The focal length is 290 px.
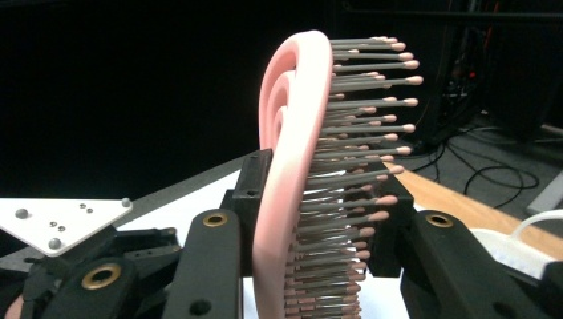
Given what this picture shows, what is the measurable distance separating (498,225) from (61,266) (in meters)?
0.532

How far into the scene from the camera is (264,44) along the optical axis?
1225 mm

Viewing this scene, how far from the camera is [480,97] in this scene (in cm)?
172.3

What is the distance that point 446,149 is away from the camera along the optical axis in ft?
5.373

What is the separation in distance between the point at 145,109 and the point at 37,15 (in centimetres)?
35.8

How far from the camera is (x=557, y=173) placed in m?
1.371

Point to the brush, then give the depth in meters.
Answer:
(288, 165), 0.059 meters

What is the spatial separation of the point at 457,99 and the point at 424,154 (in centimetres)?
35.8

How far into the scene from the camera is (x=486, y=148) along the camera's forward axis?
1.594 m

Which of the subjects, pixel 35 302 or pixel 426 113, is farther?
pixel 426 113

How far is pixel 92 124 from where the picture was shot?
890 mm

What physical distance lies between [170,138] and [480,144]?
164.3cm

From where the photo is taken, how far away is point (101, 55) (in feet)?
2.759

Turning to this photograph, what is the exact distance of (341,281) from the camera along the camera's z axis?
79mm

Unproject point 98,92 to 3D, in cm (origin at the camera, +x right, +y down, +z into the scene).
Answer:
(-55.2, -20.2, 87.0)

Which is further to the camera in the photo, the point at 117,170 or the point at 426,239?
the point at 117,170

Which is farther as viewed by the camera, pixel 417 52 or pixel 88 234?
pixel 417 52

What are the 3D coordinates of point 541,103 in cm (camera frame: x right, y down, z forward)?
(122.8, -26.5, 135.4)
